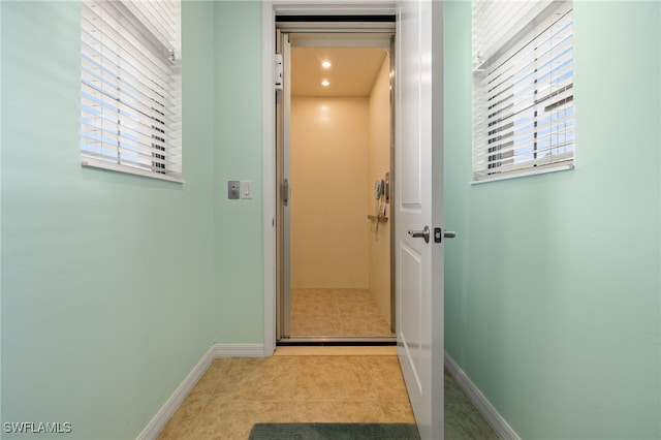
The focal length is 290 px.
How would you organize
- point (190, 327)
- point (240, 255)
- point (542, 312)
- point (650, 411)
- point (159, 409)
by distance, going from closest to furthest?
point (650, 411), point (542, 312), point (159, 409), point (190, 327), point (240, 255)

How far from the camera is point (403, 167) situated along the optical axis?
1564 millimetres

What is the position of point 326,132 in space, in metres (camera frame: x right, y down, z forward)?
(-0.04, -1.06, 3.54)

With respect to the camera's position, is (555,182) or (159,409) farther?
(159,409)

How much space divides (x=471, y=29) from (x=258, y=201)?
4.84ft

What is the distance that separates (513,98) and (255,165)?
139cm

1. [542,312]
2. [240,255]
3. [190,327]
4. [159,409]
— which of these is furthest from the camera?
[240,255]

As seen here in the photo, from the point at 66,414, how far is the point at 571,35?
185cm

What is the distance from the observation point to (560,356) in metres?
0.93

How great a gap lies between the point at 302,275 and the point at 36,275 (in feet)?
9.69

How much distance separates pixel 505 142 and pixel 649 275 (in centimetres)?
73

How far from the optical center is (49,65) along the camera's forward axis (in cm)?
76

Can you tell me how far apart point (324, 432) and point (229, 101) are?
1.86 meters

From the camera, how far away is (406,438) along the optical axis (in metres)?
1.22

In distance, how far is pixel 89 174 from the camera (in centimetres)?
89

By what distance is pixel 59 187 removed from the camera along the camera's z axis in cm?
79

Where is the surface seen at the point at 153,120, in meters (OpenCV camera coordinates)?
(-0.79, -0.45, 1.31)

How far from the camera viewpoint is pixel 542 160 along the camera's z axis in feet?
3.45

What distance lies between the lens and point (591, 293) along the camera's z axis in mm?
830

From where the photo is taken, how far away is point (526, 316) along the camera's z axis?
42.9 inches

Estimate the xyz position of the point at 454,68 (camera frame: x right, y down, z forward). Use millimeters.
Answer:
(683, -831, 1609)

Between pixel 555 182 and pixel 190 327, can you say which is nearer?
pixel 555 182

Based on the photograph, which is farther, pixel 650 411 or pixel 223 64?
pixel 223 64
